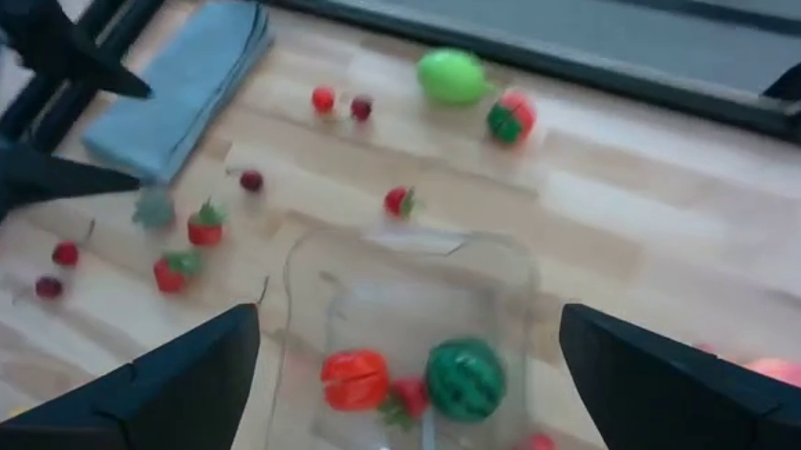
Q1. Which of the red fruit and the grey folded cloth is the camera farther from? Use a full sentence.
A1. From the camera's viewpoint, the farther of the red fruit and the grey folded cloth is the grey folded cloth.

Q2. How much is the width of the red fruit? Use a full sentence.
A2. The real width of the red fruit is roughly 5 cm.

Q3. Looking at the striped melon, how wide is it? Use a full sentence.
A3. The striped melon has a width of 6 cm.

